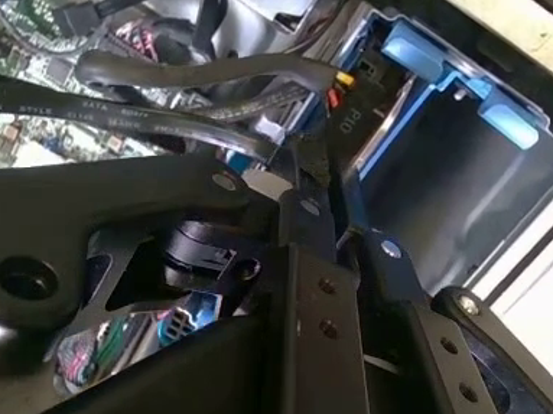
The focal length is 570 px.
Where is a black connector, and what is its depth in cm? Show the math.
Position in the image: (75, 18)
Endpoints: (55, 22), (100, 15)
Span in the image = sqrt((100 - 55)^2 + (22 - 15)^2) = 46 px
True span ≈ 2.0 cm
Depth = focal length * true span / span in the image = 570 * 2.0 / 46 = 24.8 cm
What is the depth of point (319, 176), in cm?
13.8
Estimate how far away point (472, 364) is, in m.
0.090
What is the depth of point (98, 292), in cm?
8.9
